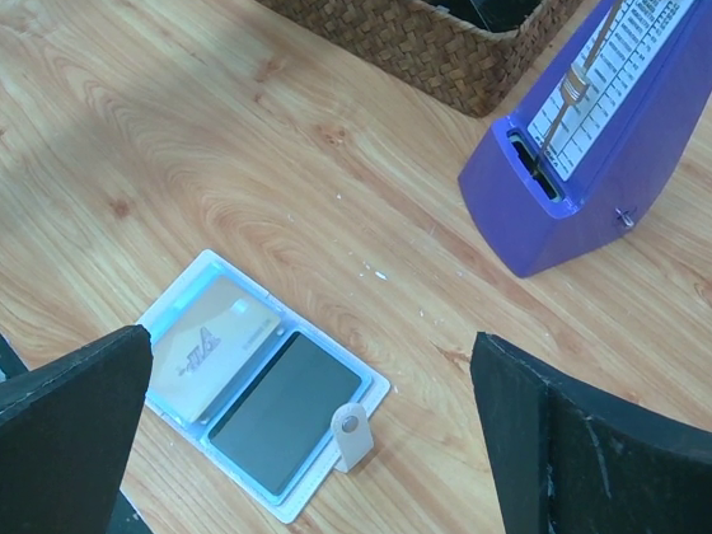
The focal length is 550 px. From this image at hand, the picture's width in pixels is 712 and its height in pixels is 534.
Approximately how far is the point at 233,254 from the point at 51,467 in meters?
0.294

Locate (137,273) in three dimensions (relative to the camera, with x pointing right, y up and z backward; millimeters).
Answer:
(-153, -5, -374)

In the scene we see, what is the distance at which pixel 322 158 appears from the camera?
420mm

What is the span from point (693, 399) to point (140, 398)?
1.120 feet

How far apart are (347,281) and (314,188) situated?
0.080 m

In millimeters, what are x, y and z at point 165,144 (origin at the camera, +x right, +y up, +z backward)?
(-150, 96, -423)

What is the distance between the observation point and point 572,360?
0.356 meters

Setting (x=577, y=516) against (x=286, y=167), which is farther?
(x=286, y=167)

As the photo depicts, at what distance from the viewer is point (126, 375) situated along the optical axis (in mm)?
129

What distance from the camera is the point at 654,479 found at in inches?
2.58

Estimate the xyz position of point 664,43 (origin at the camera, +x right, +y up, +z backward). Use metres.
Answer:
(0.136, 0.099, -0.248)

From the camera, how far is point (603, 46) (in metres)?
0.275

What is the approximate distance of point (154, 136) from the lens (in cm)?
42.6

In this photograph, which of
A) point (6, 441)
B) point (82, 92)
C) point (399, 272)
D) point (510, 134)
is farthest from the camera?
point (82, 92)

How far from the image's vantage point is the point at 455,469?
0.324 meters

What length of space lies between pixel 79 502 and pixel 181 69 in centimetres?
42.3

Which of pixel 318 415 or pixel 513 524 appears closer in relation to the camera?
pixel 513 524

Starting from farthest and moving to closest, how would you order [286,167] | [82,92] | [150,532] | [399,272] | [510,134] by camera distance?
[82,92]
[286,167]
[399,272]
[510,134]
[150,532]

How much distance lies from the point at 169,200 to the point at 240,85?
0.394 feet

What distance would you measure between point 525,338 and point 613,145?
0.437 feet

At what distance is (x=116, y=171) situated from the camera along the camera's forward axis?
1.349ft

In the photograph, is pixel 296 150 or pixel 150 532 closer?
pixel 150 532

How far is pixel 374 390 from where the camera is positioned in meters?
0.340
